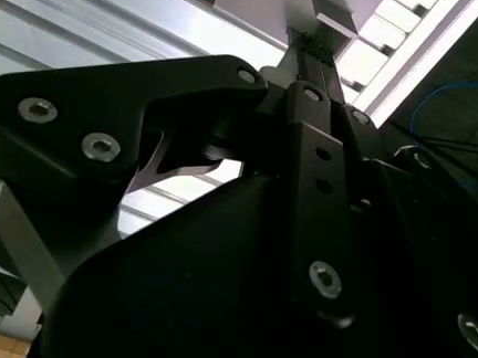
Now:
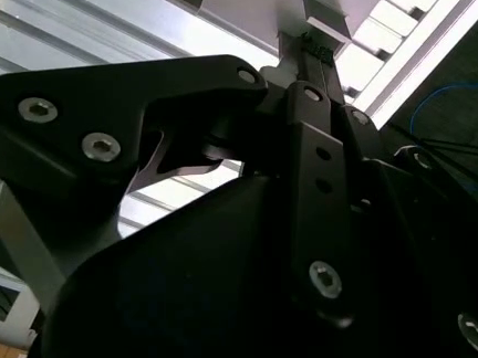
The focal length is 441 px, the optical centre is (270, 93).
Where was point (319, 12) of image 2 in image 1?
[327, 9]
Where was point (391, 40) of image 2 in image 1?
[395, 36]
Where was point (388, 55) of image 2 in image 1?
[392, 51]
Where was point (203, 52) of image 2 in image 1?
[214, 48]
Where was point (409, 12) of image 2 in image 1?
[413, 9]
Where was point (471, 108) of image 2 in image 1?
[471, 107]
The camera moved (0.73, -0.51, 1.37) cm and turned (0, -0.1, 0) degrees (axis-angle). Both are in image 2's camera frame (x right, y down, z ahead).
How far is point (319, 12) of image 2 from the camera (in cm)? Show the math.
In image 1: (327, 9)
Lens distortion: small
Without the rotation = (327, 9) rotated by (0, 0.1, 0) degrees = (328, 9)
Disparity in x = 328 - 319 = 9 px, too small to triangulate
Depth ~ 29.2 cm
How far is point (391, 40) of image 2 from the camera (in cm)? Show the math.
In image 1: (395, 36)
Lens distortion: small
Without the rotation = (395, 36) rotated by (0, 0.1, 0) degrees = (396, 36)
Disparity in x = 396 - 391 = 5 px, too small to triangulate
Depth ~ 33.3 cm
